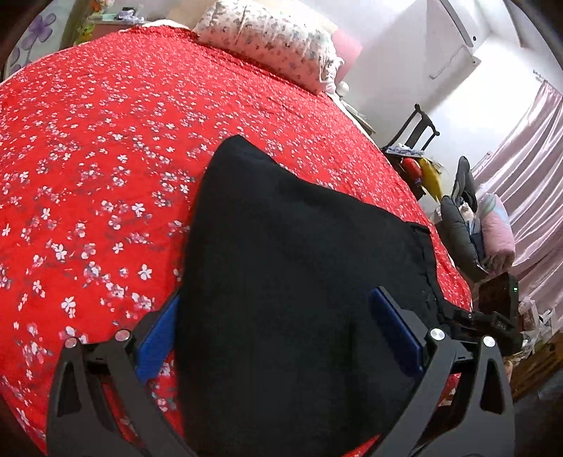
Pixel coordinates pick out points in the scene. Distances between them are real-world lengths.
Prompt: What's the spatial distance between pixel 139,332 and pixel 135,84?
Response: 385 mm

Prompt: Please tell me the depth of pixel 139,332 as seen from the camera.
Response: 67 mm

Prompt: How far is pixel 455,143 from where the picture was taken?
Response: 1613 mm

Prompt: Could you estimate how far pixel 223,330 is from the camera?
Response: 95 mm

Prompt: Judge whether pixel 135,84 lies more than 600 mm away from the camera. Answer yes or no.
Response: no

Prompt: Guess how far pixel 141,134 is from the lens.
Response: 183 mm

